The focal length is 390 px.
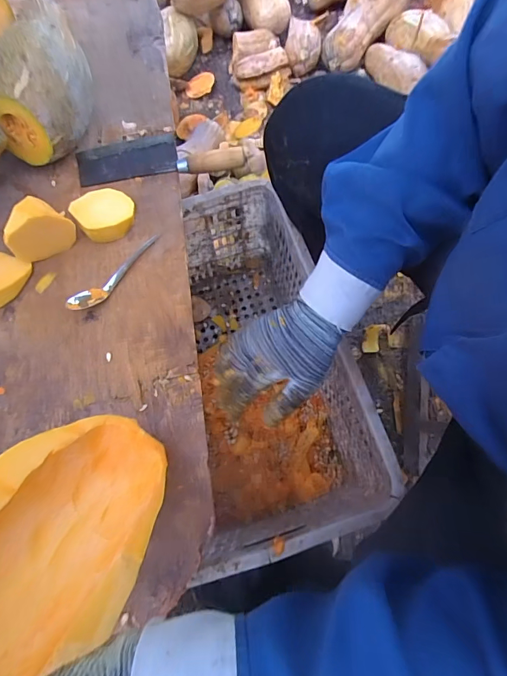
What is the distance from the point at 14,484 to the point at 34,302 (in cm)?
30.5

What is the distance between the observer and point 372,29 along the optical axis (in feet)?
3.29

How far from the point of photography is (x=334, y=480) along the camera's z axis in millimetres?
708

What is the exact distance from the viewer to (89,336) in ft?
1.57

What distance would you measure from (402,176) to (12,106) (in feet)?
1.64

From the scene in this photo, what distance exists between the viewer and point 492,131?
25.4cm

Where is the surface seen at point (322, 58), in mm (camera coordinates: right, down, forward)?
(177, -729, 1008)

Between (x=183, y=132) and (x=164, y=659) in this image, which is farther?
(x=183, y=132)

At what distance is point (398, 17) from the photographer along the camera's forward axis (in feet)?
3.31

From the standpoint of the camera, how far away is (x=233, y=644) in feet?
0.62

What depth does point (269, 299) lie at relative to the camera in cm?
82.8

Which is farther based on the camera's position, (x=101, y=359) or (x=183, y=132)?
(x=183, y=132)

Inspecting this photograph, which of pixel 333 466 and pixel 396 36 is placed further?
pixel 396 36

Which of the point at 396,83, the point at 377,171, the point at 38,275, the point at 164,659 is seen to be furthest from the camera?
the point at 396,83

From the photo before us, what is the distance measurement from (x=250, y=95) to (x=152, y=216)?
26.08 inches

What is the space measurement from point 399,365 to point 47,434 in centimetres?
65.9

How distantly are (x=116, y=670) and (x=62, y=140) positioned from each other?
0.60 meters

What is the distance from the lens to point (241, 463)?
61.9 centimetres

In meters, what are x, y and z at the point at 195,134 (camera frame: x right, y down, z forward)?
(-0.144, -0.495, 0.928)

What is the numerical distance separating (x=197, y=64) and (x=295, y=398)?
111.3cm

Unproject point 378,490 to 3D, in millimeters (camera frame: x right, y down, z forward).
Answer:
(166, 204, 527)

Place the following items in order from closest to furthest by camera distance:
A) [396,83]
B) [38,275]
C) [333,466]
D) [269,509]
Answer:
[38,275] → [269,509] → [333,466] → [396,83]

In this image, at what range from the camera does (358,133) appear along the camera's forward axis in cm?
39.6
